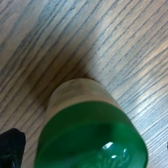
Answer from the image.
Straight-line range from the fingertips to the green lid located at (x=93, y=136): 20mm.
